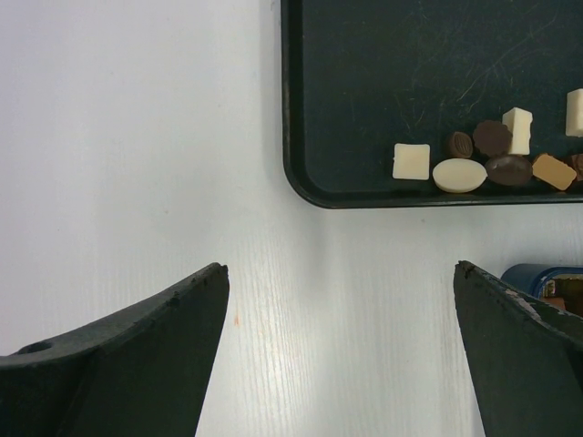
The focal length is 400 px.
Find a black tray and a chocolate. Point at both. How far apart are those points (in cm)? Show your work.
Black tray: pixel (407, 68), depth ≈ 32.3 cm
Chocolate: pixel (508, 167), depth ≈ 30.0 cm
Difference in the image plane ≈ 11.2 cm
Depth difference = 32.3 − 30.0 = 2.3 cm
Total distance = √(difference in the image plane² + depth difference²) = √(11.2² + 2.3²) = 11.4 cm
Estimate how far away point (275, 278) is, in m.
0.312
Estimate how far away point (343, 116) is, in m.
0.320
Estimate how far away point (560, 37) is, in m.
0.327
